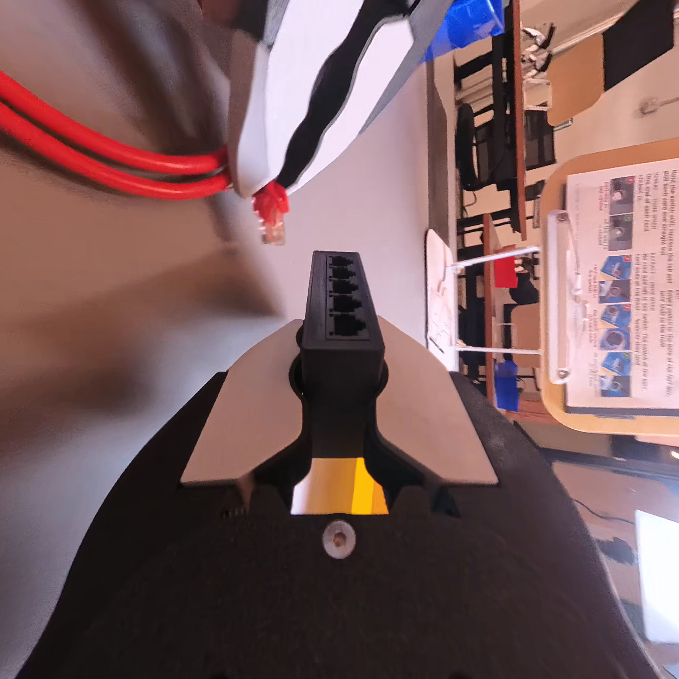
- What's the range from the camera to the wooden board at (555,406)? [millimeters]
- 368 mm
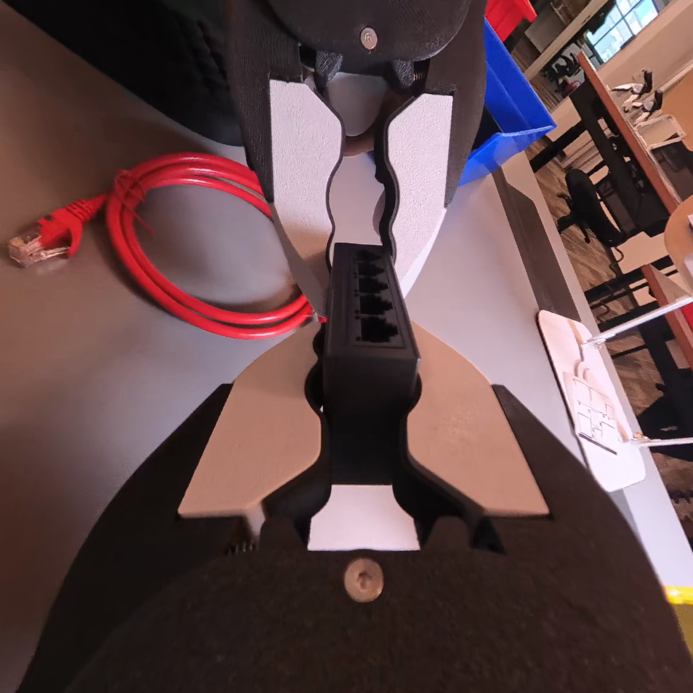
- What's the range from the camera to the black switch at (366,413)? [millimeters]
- 89 mm
